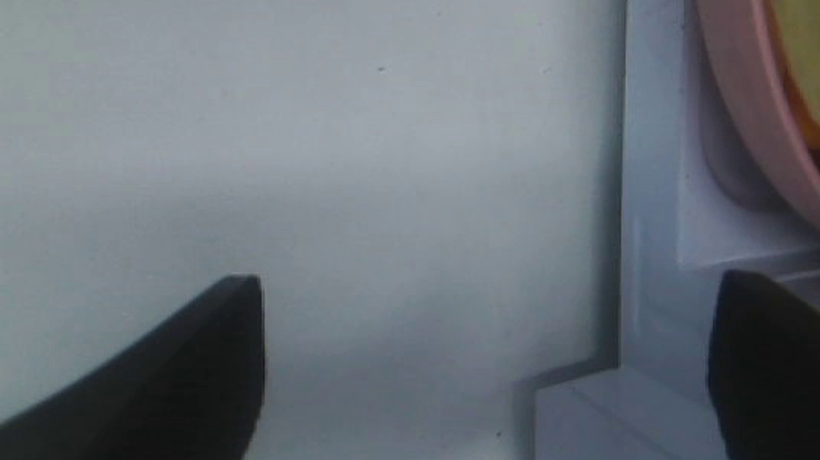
how far forward must the claw go to be level with the microwave at (631, 443)
(in cm) Round it. Digits only.
6
Where do I need to move, side to side and up and down, to be pointing at the microwave at (631, 443) (cm)? Round it. Digits only. Positive means right and down.
+4, +8
